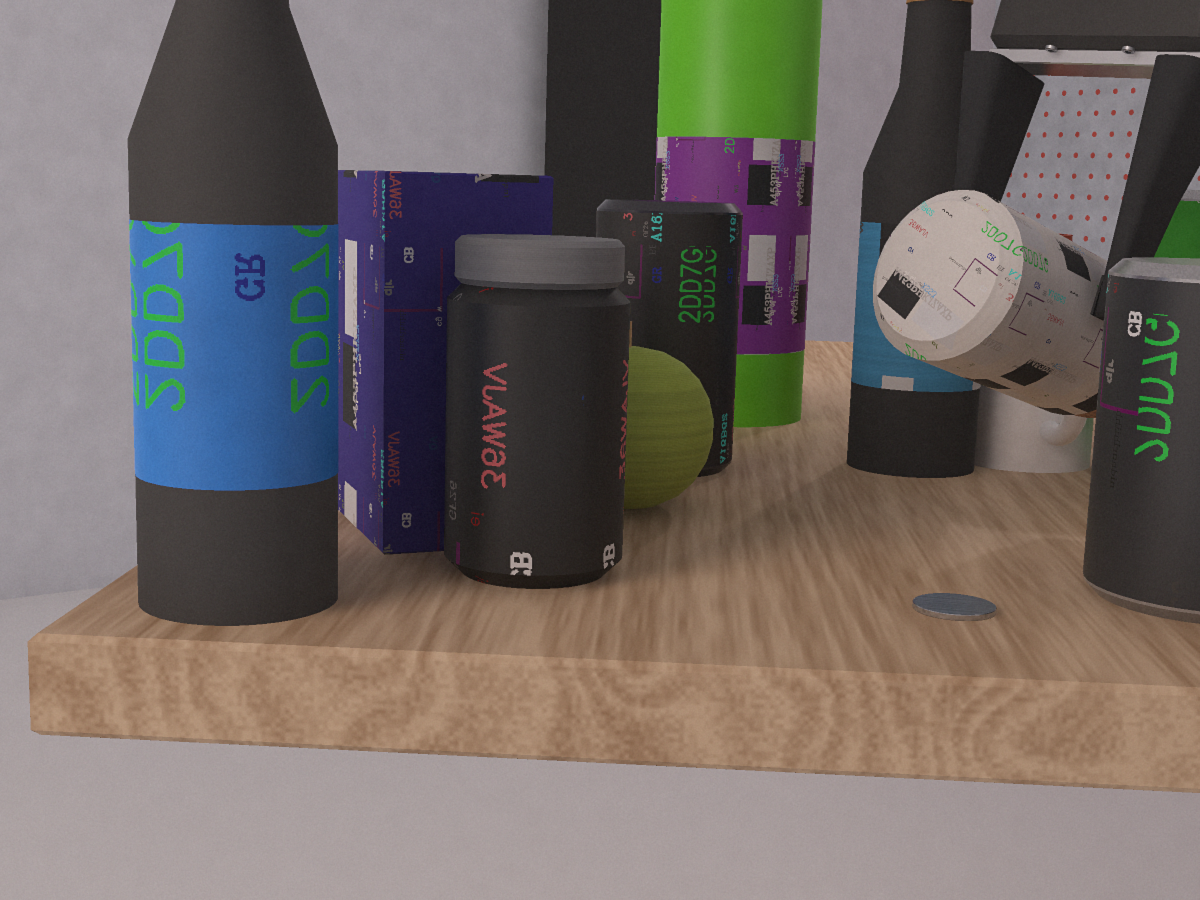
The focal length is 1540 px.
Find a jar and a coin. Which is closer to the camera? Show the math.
Jar: pixel (994, 301), depth ≈ 54.4 cm
Coin: pixel (954, 607), depth ≈ 48.1 cm
Compare the depths: 48.1 < 54.4
Closer to the camera: coin
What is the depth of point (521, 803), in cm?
210.5
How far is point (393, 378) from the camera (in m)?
0.53
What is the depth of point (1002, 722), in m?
0.42
